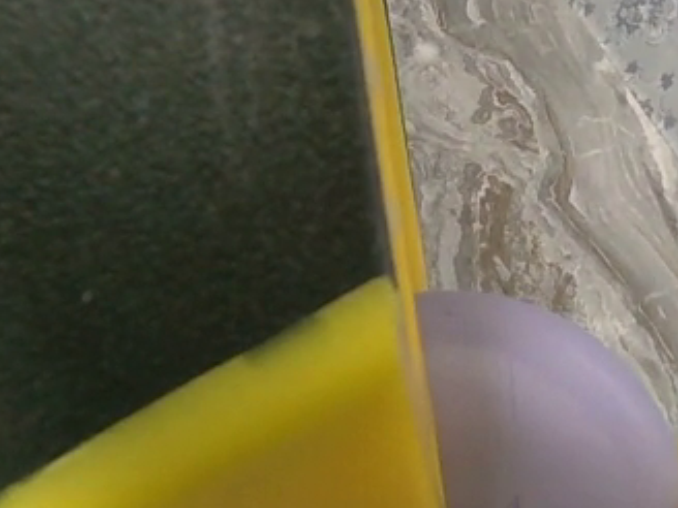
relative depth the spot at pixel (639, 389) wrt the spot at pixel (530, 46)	-492 millimetres.
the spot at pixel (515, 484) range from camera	69 millimetres.
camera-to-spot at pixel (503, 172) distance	493 millimetres.
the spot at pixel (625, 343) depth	463 millimetres.
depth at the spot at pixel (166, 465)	53 millimetres.
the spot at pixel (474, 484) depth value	69 millimetres.
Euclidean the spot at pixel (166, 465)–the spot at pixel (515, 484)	31 millimetres.
